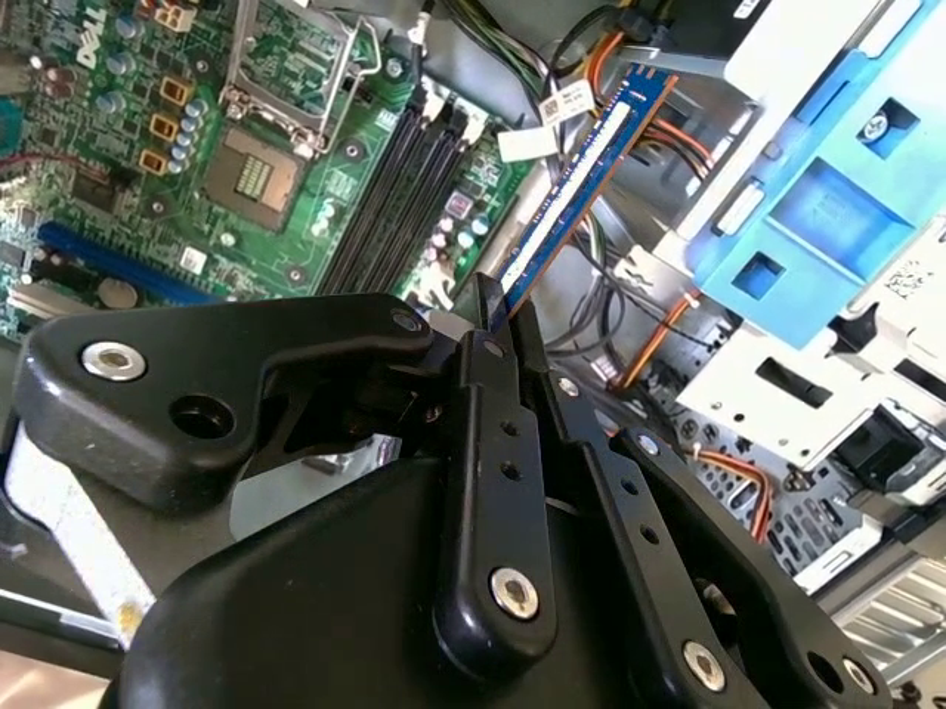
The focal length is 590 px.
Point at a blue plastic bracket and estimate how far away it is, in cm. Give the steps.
Position in the image: (828, 194)
Edge pixels: (791, 119), (920, 231)
Apparent span = sqrt((920 - 791)**2 + (231 - 119)**2) = 171 px
Actual span ~ 4.5 cm
Depth = focal length * actual span / apparent span = 590 * 4.5 / 171 = 15.5 cm
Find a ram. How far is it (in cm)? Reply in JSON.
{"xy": [584, 177], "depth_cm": 14.1}
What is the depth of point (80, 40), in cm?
26.2
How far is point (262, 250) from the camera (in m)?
0.310
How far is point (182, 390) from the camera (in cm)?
7.2
